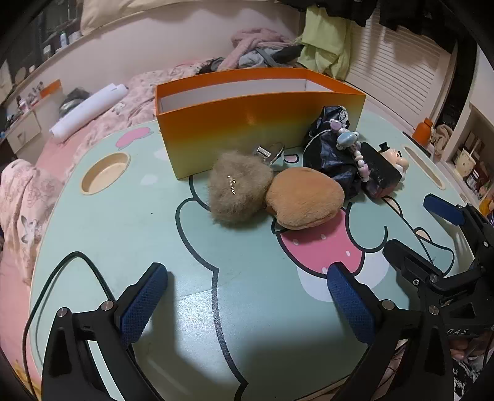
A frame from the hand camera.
<question>If columns are counted from the image's right edge, is the fluffy tan pompom's column number minus the black pouch's positive or negative?</question>
<answer>positive</answer>
<question>Putting the black pouch and the fluffy tan pompom in a lunchbox without changing their sideways order in the image, on which side does the fluffy tan pompom end up: left or right?</question>
<answer>left</answer>
